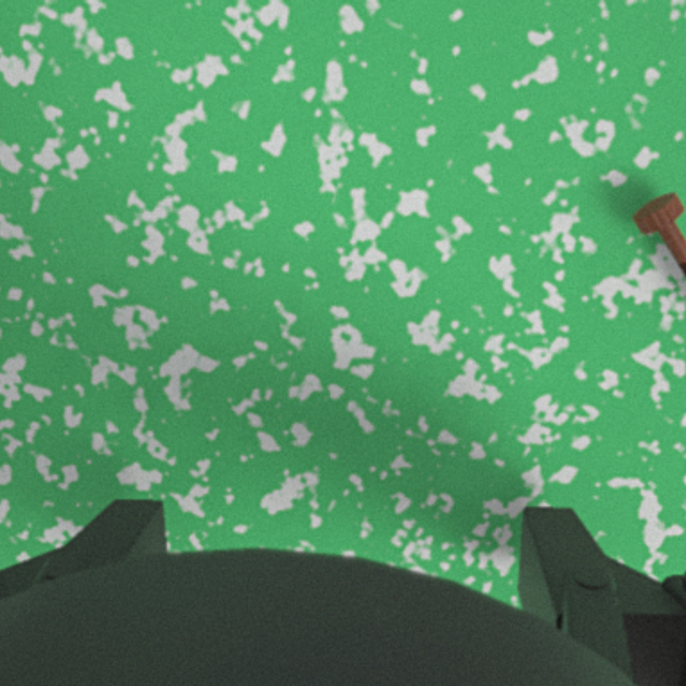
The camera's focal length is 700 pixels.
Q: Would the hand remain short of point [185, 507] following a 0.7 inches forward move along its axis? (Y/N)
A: N
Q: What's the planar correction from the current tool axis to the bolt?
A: Move 2.1 inches to the right and 2.1 inches up to align with the bolt.
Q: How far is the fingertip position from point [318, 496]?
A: That's about 0.4 inches.
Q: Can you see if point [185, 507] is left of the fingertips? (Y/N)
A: Y
